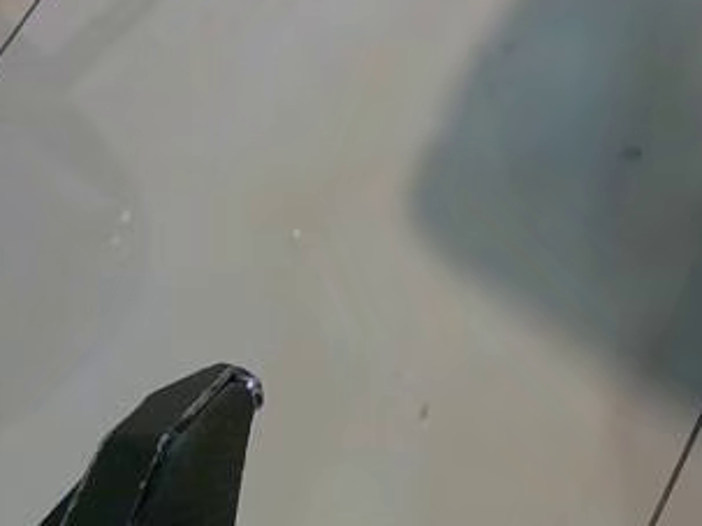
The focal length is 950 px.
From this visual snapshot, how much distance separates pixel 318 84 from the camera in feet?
2.422

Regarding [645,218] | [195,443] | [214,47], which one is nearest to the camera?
[195,443]

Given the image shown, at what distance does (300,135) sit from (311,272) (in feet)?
0.372

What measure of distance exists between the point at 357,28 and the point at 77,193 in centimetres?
25.1

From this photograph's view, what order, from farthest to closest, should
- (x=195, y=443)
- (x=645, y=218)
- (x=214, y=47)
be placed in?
(x=214, y=47) → (x=645, y=218) → (x=195, y=443)

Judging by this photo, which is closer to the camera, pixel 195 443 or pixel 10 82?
pixel 195 443

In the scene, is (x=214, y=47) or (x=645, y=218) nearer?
(x=645, y=218)

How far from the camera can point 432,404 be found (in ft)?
2.003

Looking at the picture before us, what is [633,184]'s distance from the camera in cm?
62.2

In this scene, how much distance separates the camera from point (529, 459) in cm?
57.9

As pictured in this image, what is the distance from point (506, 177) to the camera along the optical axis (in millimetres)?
654

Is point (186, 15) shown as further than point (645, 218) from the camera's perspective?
Yes

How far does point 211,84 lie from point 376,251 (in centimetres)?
20.8

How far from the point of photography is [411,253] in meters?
0.656

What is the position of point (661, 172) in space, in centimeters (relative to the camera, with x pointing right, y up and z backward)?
(20.5, 6.0, -61.9)

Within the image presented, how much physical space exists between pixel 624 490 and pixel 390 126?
0.307 meters

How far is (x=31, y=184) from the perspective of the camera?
2.606 feet

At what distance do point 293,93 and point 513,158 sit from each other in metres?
0.185

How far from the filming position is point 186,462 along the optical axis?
89 mm

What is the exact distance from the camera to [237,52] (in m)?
0.774

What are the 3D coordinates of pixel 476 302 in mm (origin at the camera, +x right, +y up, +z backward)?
(82, -26, -627)

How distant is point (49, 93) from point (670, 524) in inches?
23.01

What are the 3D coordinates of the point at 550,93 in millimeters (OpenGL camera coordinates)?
(140, 119, -667)
